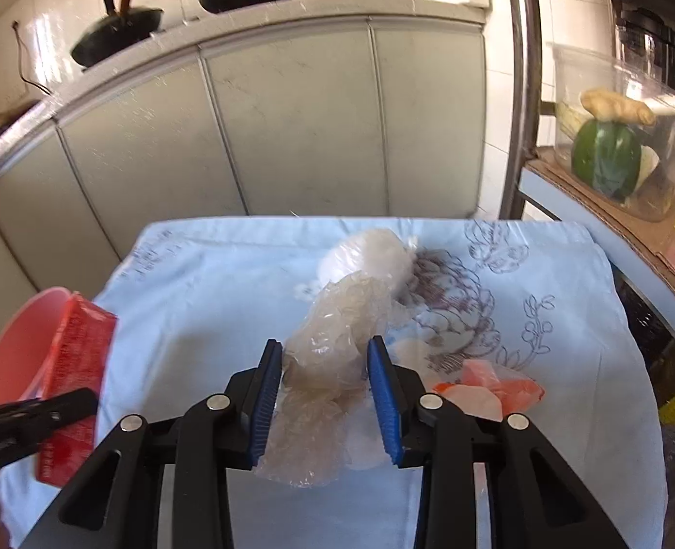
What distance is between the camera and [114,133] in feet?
1.589

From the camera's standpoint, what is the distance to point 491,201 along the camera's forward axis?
3.046 feet

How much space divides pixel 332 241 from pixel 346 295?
0.148 meters

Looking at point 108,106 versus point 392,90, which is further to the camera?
point 392,90

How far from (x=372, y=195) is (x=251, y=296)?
67.0 cm

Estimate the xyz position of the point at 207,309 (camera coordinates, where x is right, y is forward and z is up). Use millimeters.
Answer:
(-111, 237, -30)

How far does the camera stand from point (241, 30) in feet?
1.483

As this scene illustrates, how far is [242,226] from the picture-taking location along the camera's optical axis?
0.303 m

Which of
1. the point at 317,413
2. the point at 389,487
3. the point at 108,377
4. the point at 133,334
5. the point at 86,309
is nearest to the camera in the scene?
the point at 317,413

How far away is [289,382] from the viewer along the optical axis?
113mm

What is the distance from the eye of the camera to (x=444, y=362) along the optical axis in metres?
0.181

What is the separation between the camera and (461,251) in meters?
0.241

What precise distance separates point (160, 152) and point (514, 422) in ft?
2.459

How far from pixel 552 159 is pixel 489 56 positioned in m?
0.626

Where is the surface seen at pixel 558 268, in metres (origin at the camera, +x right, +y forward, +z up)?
(0.189, 0.204, 0.004)

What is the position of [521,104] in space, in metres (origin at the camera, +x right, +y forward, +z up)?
(0.230, 0.272, 0.207)

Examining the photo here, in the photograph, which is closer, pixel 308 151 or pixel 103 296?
pixel 103 296

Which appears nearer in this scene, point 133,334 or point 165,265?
point 133,334

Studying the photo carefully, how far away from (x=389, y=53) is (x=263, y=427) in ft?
2.603

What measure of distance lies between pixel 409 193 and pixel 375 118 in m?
0.270

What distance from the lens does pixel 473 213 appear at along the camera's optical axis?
1029 mm

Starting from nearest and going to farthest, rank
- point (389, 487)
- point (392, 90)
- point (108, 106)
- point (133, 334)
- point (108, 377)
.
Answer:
point (389, 487)
point (108, 377)
point (133, 334)
point (108, 106)
point (392, 90)

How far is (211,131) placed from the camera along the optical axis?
22.91 inches
